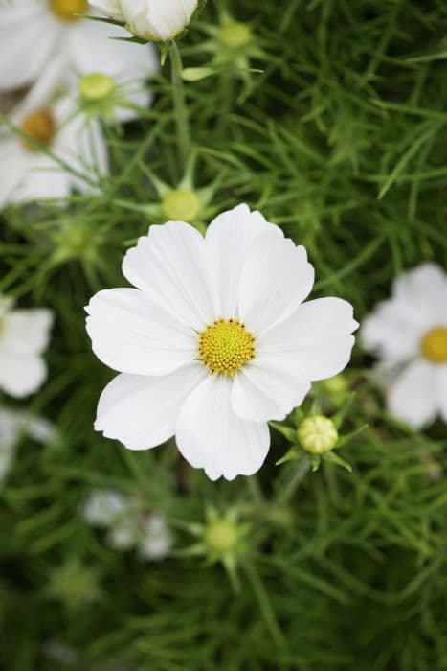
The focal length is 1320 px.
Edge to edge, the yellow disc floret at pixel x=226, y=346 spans 0.6 in.
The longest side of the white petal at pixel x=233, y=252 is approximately 1.2 in.
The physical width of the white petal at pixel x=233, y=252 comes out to 0.8 in.
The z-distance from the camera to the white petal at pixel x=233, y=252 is 14.0 in.
